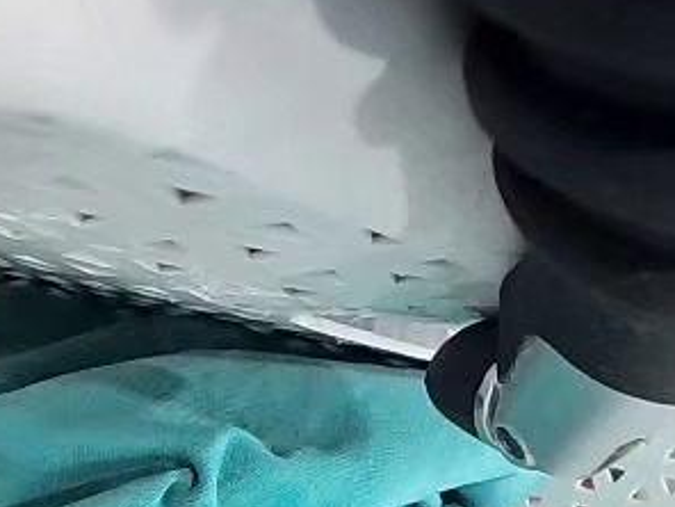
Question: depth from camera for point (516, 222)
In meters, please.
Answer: approximately 0.074 m

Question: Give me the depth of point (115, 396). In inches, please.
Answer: approximately 6.1 in

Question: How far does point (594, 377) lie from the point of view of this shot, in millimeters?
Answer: approximately 87 mm

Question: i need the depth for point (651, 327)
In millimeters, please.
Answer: approximately 73 mm

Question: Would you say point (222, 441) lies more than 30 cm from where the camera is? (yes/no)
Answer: no

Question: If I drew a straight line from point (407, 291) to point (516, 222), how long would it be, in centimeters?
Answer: approximately 3.3 cm

